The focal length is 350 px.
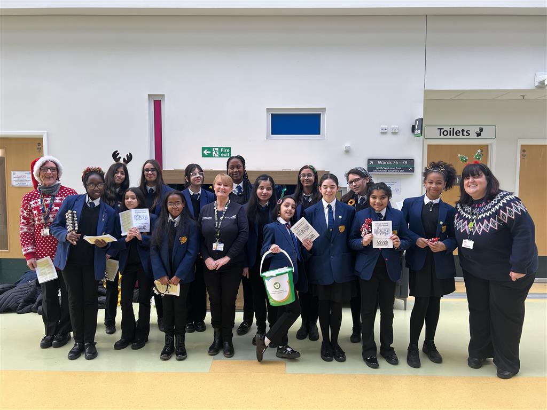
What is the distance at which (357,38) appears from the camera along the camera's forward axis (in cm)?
545

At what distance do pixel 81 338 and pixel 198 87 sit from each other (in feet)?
12.7

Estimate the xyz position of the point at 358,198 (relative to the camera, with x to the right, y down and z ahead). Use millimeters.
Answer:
(934, -74, 3836)

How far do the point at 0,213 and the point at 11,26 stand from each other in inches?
121

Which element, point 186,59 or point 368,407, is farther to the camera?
point 186,59

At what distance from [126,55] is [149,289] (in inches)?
152

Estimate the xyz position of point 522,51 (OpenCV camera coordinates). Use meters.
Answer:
(3.92, -2.42, 5.47)

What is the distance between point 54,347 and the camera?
3662 millimetres

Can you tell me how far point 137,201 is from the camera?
349cm

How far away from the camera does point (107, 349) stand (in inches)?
143

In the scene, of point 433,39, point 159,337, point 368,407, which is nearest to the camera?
point 368,407

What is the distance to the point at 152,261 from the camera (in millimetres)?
3289

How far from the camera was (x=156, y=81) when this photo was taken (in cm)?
551

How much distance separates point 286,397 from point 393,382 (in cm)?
97

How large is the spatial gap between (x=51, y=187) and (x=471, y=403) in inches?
169

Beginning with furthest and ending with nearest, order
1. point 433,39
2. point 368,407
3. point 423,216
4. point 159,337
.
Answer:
1. point 433,39
2. point 159,337
3. point 423,216
4. point 368,407

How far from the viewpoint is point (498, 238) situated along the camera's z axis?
9.95ft

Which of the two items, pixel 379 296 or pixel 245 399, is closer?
pixel 245 399

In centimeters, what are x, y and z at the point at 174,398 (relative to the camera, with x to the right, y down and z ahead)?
(-79, 155, 279)

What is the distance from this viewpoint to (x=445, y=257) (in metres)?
3.29

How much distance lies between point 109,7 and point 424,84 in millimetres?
4957

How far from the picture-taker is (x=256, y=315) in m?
3.83

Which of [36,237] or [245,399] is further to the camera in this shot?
[36,237]
